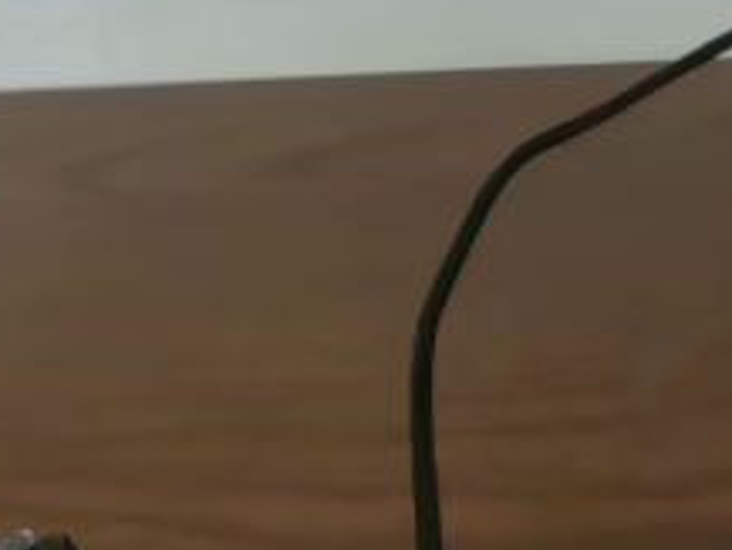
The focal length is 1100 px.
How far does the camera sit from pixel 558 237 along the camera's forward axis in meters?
0.460

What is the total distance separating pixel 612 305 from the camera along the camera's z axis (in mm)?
412

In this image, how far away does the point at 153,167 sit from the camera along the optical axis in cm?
56.8

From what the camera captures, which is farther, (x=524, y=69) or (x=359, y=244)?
(x=524, y=69)

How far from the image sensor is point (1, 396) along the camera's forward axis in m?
0.425

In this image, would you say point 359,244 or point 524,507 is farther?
point 359,244

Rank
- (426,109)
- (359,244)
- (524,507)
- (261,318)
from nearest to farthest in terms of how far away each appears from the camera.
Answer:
(524,507) → (261,318) → (359,244) → (426,109)

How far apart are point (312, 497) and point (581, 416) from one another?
0.091 meters

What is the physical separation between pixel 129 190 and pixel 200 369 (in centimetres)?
15.8

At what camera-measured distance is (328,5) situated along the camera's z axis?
618 millimetres

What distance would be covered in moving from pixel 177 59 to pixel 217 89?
0.094 ft

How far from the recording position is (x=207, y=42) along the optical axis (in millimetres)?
639

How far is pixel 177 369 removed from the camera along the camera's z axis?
422 mm

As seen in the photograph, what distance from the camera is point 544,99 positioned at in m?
0.578

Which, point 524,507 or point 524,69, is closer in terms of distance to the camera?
point 524,507

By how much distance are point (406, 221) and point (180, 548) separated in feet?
0.630

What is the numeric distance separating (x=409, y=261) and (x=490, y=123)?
13.2cm

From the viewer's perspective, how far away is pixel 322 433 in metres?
0.379

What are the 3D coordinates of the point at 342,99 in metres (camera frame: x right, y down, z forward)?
(-0.011, -0.096, 0.609)

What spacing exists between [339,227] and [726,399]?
198mm

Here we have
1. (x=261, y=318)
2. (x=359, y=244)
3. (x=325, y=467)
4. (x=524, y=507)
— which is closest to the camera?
(x=524, y=507)

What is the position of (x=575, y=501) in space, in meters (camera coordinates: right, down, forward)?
(0.064, 0.069, 0.331)

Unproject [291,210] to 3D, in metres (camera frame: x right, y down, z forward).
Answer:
(-0.031, -0.029, 0.509)
